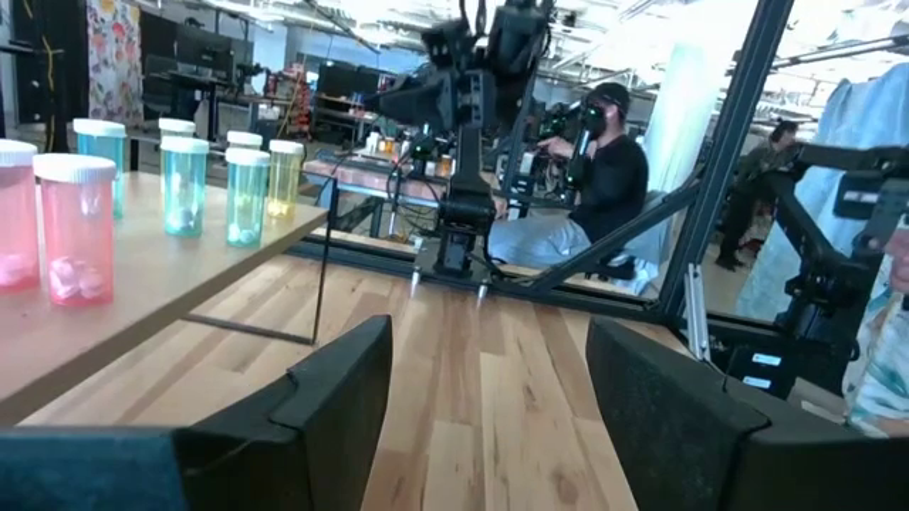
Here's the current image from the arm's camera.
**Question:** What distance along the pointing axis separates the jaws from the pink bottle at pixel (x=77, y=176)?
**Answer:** About 8.3 cm.

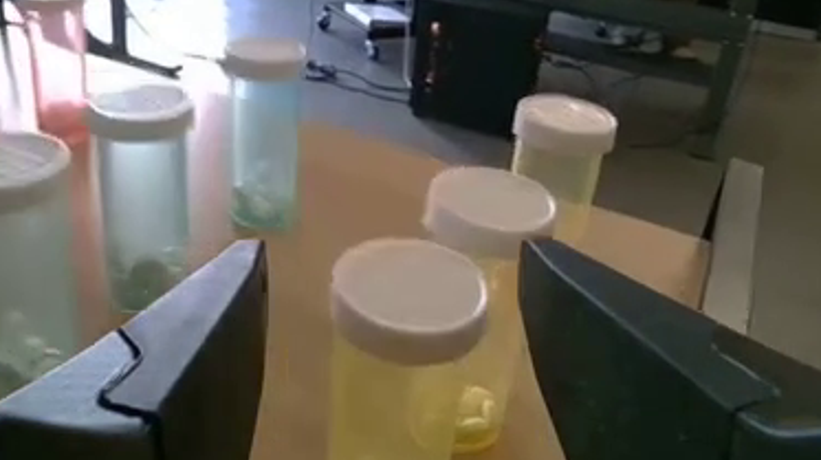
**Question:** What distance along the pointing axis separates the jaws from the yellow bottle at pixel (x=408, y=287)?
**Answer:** About 0.5 cm.

